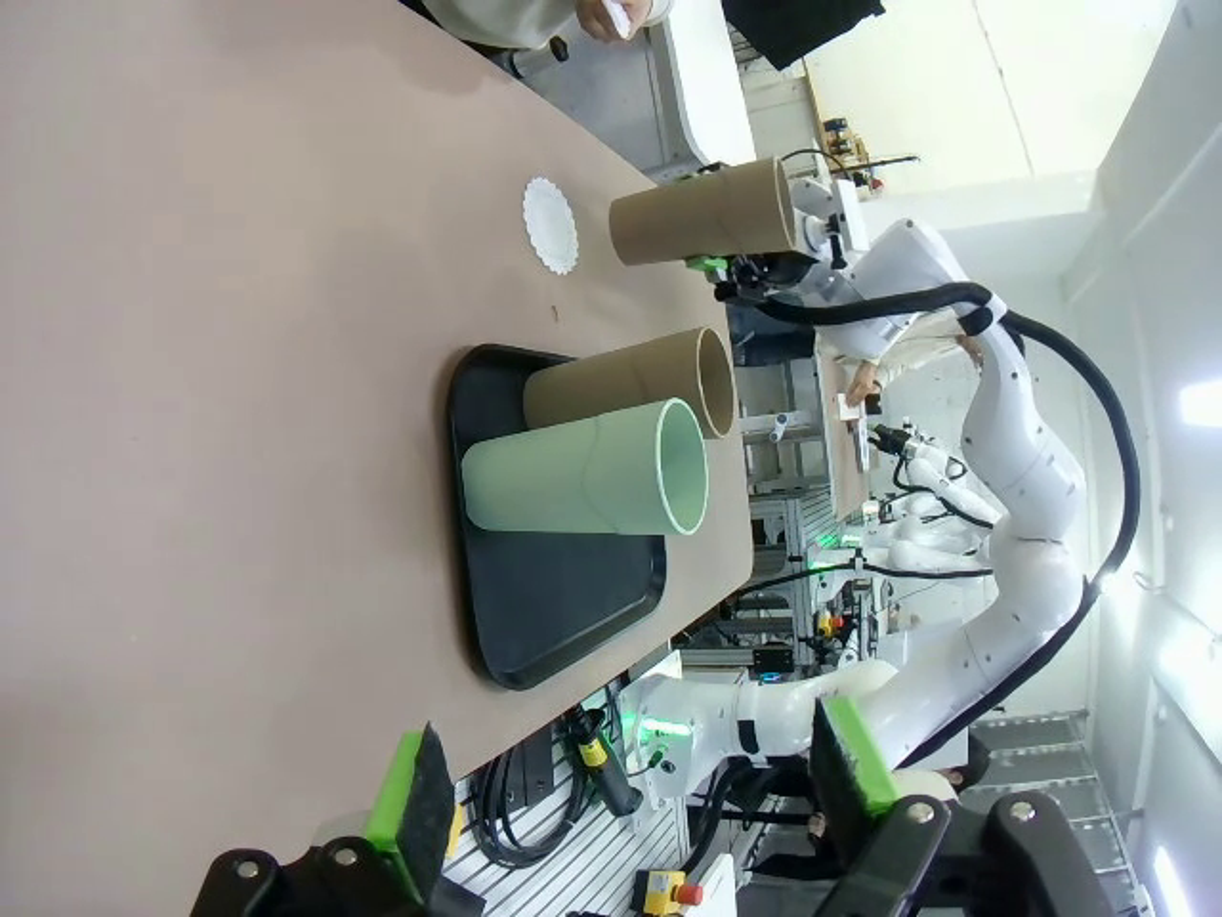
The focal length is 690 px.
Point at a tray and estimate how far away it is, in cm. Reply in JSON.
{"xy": [548, 597], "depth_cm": 57.2}
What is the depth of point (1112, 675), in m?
3.553
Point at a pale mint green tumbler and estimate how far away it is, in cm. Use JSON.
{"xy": [625, 472], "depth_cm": 40.7}
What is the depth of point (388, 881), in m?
0.082
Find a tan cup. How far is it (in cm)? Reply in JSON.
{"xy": [684, 363], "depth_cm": 48.5}
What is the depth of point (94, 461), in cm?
24.8
